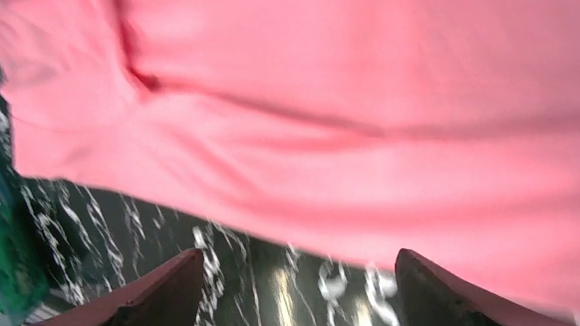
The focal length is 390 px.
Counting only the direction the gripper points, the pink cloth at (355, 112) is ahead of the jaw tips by 4 in.
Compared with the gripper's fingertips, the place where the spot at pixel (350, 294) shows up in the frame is lower.
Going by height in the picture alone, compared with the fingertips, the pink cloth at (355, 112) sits higher.
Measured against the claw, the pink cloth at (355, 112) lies right.
